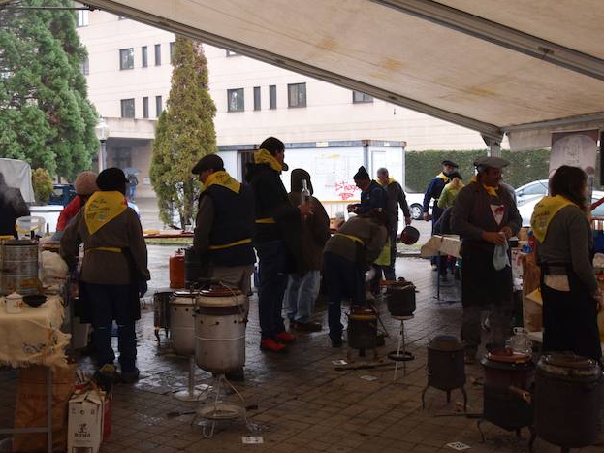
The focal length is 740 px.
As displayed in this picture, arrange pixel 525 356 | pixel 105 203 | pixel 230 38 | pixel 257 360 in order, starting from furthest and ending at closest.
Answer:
pixel 230 38, pixel 257 360, pixel 105 203, pixel 525 356

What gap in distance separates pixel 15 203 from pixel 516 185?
92.1 ft

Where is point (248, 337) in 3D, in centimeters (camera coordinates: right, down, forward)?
(-61, 126, 844)

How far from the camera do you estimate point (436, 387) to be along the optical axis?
18.7 feet

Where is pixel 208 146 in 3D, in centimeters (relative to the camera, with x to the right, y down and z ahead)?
(-309, -264, 2432)

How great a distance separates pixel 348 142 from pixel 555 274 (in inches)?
537

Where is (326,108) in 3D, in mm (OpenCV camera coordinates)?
(1235, -6081, 37919)

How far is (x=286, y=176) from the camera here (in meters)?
21.1

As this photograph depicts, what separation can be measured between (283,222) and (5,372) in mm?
3066

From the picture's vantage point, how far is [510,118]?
10.6 m

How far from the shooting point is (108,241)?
19.6 ft

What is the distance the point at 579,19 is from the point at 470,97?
3.83 metres

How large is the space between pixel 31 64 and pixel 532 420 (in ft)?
90.3

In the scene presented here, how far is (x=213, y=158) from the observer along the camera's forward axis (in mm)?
6615

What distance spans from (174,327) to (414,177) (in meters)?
31.2

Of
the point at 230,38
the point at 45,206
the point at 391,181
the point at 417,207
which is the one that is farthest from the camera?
the point at 417,207

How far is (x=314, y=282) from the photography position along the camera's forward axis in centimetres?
876

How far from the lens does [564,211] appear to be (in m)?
5.58

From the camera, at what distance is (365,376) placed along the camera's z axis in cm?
677

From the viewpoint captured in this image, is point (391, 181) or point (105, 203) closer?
point (105, 203)

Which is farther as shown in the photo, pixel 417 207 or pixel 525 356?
pixel 417 207

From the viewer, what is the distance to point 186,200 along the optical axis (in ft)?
76.1
